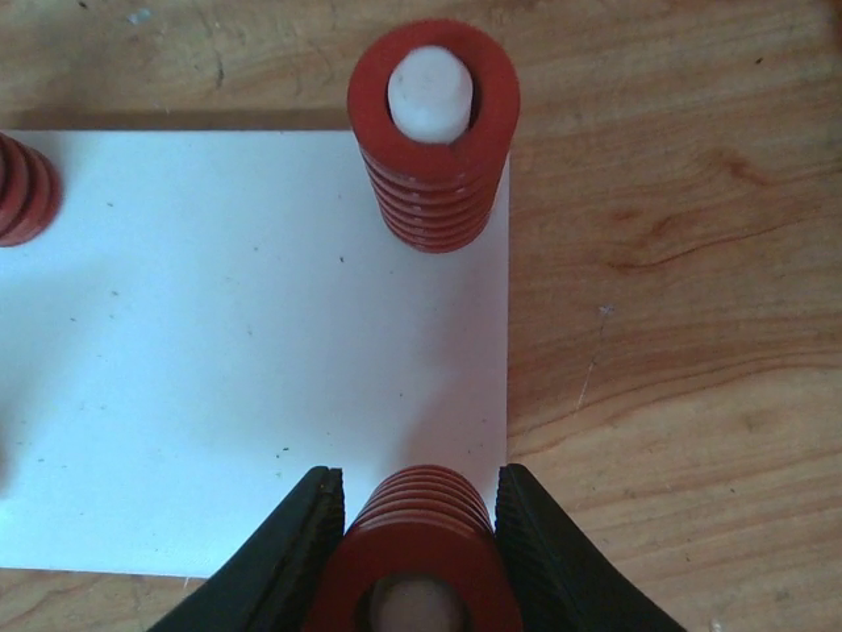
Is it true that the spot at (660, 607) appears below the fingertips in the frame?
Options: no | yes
yes
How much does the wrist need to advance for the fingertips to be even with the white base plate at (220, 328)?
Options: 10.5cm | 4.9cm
4.9cm
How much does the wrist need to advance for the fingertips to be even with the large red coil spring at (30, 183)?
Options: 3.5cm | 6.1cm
6.1cm
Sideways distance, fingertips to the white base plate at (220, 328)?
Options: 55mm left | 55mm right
55mm left
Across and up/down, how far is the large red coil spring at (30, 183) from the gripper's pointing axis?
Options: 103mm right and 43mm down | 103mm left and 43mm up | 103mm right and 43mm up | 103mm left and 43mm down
103mm left and 43mm up
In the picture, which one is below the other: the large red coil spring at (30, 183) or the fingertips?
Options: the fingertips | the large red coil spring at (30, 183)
the fingertips
